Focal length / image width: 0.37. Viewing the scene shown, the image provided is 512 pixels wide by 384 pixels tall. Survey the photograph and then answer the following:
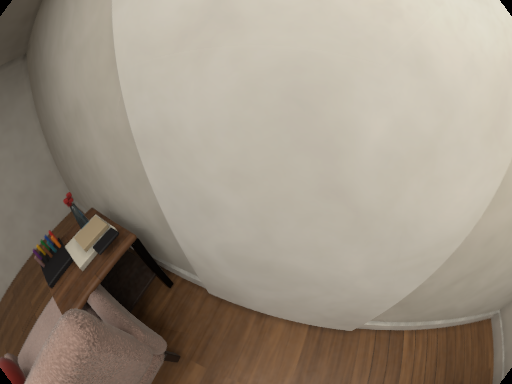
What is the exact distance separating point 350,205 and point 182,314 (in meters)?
1.35

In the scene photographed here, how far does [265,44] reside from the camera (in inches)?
9.85

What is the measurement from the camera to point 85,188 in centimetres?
130.8

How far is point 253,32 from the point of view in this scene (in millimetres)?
241

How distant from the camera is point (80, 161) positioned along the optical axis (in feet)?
3.29

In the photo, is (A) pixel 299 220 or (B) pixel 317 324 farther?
(B) pixel 317 324

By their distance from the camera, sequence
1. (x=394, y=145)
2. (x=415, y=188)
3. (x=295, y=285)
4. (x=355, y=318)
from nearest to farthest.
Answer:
(x=394, y=145) → (x=415, y=188) → (x=295, y=285) → (x=355, y=318)

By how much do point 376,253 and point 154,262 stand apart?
4.087ft

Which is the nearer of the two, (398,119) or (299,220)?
(398,119)

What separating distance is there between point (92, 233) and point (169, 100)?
1010mm

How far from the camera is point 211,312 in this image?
3.686 feet

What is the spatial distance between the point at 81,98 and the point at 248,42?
3.211ft

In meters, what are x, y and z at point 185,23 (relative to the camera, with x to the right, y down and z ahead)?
(-0.144, -0.344, 0.252)

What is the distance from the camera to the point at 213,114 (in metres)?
0.37

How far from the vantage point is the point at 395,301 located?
0.55 metres

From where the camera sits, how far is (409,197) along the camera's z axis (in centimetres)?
31.1

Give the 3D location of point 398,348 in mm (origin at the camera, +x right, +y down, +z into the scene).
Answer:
(1013, 1113, 707)

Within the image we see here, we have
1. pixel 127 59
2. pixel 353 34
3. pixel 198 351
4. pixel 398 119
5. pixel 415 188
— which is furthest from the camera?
pixel 198 351

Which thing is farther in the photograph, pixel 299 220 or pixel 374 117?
pixel 299 220

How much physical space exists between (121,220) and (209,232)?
1107 mm

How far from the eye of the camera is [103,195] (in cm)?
112.6

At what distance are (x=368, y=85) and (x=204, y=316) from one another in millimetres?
1476

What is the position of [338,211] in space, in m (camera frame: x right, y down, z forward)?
(0.192, 0.045, 0.405)
